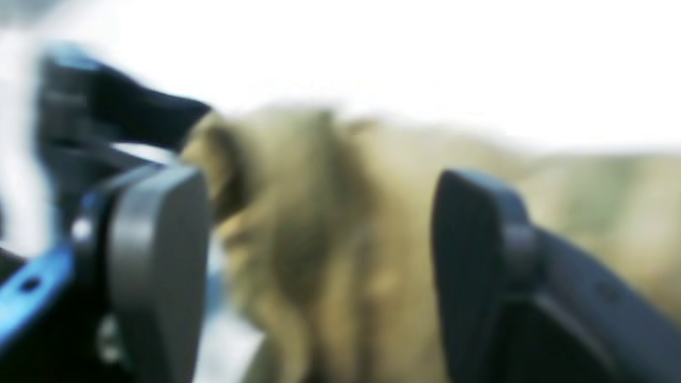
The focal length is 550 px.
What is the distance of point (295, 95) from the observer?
31.8 cm

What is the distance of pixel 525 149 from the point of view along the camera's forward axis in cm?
25.5

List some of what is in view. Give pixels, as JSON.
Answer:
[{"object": "shirt", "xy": [313, 332]}]

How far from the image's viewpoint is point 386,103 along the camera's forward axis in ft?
0.96

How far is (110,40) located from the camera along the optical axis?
0.39 meters

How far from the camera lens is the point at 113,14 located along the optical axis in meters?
0.40

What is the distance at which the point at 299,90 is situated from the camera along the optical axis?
0.32m

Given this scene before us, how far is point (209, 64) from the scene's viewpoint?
0.35 metres

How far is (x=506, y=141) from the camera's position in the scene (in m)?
0.26
